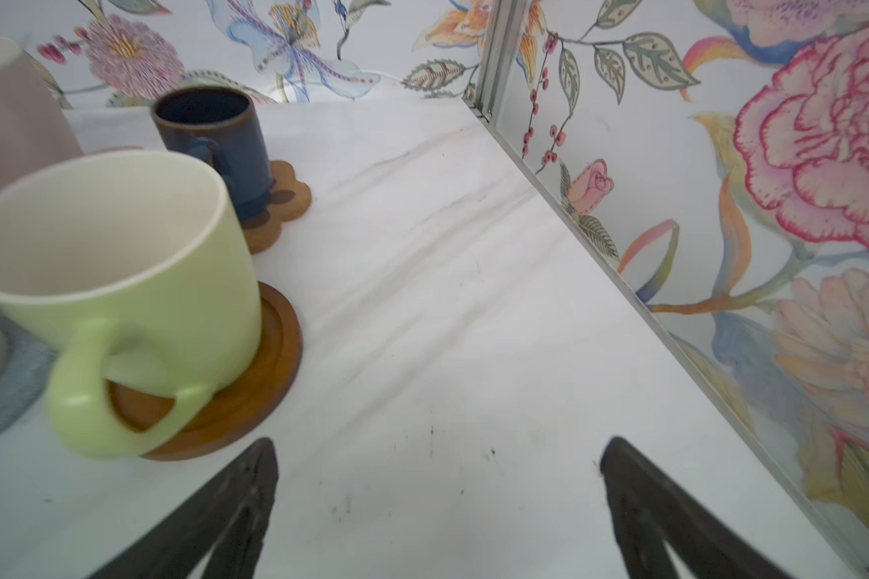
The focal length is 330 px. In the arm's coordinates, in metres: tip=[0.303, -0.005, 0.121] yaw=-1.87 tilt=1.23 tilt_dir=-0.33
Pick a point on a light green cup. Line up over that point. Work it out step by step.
Light green cup: pixel (116, 263)
Going straight down, the gripper lands at: (414, 523)
Gap right in the image: about -0.158 m
Gap up in the image: about 0.088 m
Image right, in the arm's axes = (cos(yaw), sin(yaw)) = (cos(-1.87), sin(-1.87)) = (-0.295, -0.956)
Image up, in the arm's axes = (-sin(yaw), cos(yaw)) = (0.956, -0.295)
Move = gap right * image right + gap up * image up = -0.158 * (-0.295, -0.956) + 0.088 * (0.956, -0.295) = (0.131, 0.125) m
Goal = tip + move = (0.303, -0.005) + (0.131, 0.125) = (0.434, 0.120) m
Distance to move = sqrt(0.131^2 + 0.125^2) = 0.181 m
Already lined up (within 0.02 m)? 0.181 >= 0.02, so no
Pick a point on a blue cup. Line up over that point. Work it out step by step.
Blue cup: pixel (214, 132)
Going straight down, the gripper lands at: (414, 523)
Gap right in the image: about -0.146 m
Gap up in the image: about 0.186 m
Image right, in the arm's axes = (cos(yaw), sin(yaw)) = (cos(-1.87), sin(-1.87)) = (-0.295, -0.956)
Image up, in the arm's axes = (-sin(yaw), cos(yaw)) = (0.956, -0.295)
Move = gap right * image right + gap up * image up = -0.146 * (-0.295, -0.956) + 0.186 * (0.956, -0.295) = (0.221, 0.085) m
Goal = tip + move = (0.303, -0.005) + (0.221, 0.085) = (0.524, 0.080) m
Distance to move = sqrt(0.221^2 + 0.085^2) = 0.237 m
Already lined up (within 0.02 m)? 0.237 >= 0.02, so no
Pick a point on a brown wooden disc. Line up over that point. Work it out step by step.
Brown wooden disc: pixel (244, 404)
Going straight down, the gripper lands at: (414, 523)
Gap right in the image: about -0.099 m
Gap up in the image: about 0.049 m
Image right, in the arm's axes = (cos(yaw), sin(yaw)) = (cos(-1.87), sin(-1.87)) = (-0.295, -0.956)
Image up, in the arm's axes = (-sin(yaw), cos(yaw)) = (0.956, -0.295)
Move = gap right * image right + gap up * image up = -0.099 * (-0.295, -0.956) + 0.049 * (0.956, -0.295) = (0.076, 0.080) m
Goal = tip + move = (0.303, -0.005) + (0.076, 0.080) = (0.379, 0.075) m
Distance to move = sqrt(0.076^2 + 0.080^2) = 0.110 m
Already lined up (within 0.02 m)? 0.110 >= 0.02, so no
